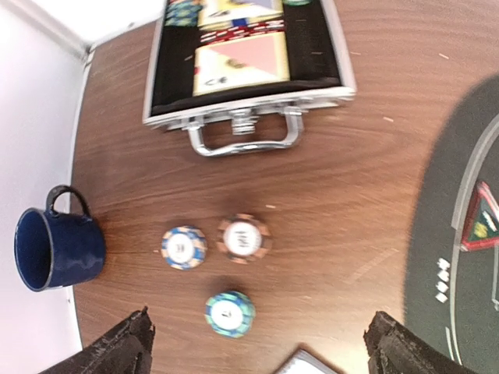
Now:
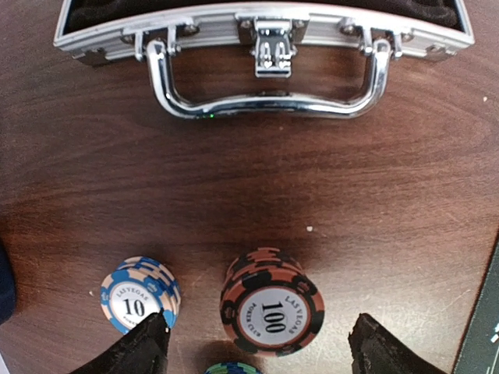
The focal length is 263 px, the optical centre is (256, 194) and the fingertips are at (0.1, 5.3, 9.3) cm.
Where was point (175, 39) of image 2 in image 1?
[201, 121]
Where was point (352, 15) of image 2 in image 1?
[274, 98]
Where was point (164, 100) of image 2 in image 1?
[198, 149]
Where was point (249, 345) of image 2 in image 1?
[233, 256]
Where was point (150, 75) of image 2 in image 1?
[191, 138]
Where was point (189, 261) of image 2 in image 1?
[211, 226]
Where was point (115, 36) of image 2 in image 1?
[172, 119]
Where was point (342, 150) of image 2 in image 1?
[285, 165]
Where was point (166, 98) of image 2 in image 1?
[199, 148]
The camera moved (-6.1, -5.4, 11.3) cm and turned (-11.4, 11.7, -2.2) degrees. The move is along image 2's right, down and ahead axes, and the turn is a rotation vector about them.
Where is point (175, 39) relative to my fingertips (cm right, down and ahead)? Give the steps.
Same point in image 1: (201, 121)
Lens distortion: too large to triangulate
Depth ≈ 9.1 cm
Right of the camera ≈ -3.3 cm
Down from the camera ≈ -6.4 cm
From the fingertips = (right, down, depth) - fingertips = (-3.3, -6.4, 9.1) - (0.1, 5.3, 9.3) = (-3.4, -11.7, -0.2) cm
Would closing now pinch that exact spot? no
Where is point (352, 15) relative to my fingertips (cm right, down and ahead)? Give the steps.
Same point in image 1: (274, 98)
Lens distortion: too large to triangulate
Depth ≈ 8.5 cm
Right of the camera ≈ 3.9 cm
Down from the camera ≈ -7.2 cm
From the fingertips = (right, down, depth) - fingertips = (3.9, -7.2, 8.5) - (0.1, 5.3, 9.3) = (3.8, -12.5, -0.8) cm
Would closing now pinch that exact spot? no
